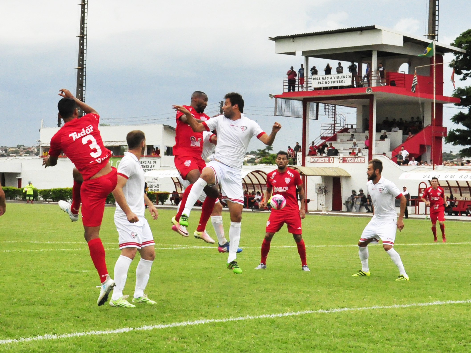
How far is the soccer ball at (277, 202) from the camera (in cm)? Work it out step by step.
Opposite edges: (268, 202), (286, 202)
Actual size ≈ 33.1 cm
Size in the image = 286 − 268 = 18 px
Focal length ≈ 660 px
Distance from the camera = focal length × actual size ÷ size in the image = 660 × 33.1 ÷ 18 = 1213.7 cm
